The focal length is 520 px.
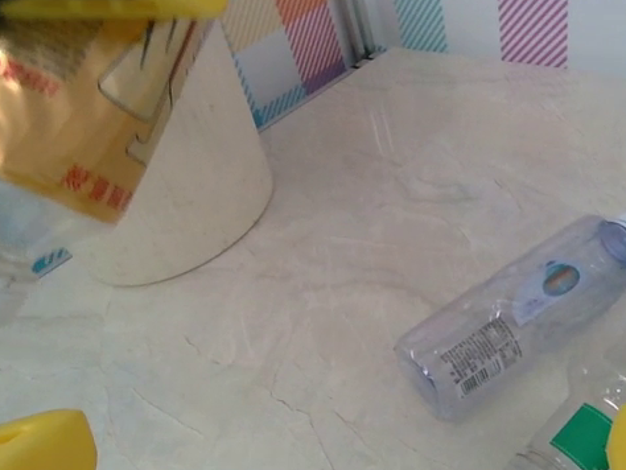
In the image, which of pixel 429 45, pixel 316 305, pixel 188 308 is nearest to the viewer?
pixel 316 305

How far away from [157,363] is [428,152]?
12.62 inches

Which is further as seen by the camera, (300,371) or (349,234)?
(349,234)

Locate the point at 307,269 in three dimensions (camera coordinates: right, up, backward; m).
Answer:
(-0.005, -0.030, -0.442)

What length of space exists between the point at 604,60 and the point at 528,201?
0.24 m

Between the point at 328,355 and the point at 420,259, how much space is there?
0.11 meters

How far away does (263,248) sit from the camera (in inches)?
19.04

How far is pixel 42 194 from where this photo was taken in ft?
0.51

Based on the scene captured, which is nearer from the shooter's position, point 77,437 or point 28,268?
point 77,437

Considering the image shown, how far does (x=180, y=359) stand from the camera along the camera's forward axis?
0.41 meters

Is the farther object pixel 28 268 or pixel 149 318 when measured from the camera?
pixel 149 318

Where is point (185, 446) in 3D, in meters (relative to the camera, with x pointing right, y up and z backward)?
(-0.084, -0.140, -0.345)

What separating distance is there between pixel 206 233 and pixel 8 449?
40.3 cm

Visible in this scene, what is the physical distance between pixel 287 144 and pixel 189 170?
0.677 ft

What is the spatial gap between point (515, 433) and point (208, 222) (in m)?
0.30

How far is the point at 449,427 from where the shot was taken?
298mm

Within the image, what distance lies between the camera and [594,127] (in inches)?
18.46

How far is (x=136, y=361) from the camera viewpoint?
422 millimetres

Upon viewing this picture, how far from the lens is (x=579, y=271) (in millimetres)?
297

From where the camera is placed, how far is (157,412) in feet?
1.23

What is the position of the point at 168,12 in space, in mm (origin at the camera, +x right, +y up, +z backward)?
(-41, 64, -151)

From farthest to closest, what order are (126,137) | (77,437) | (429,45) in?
(429,45) → (126,137) → (77,437)

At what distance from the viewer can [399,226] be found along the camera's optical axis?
0.45 metres
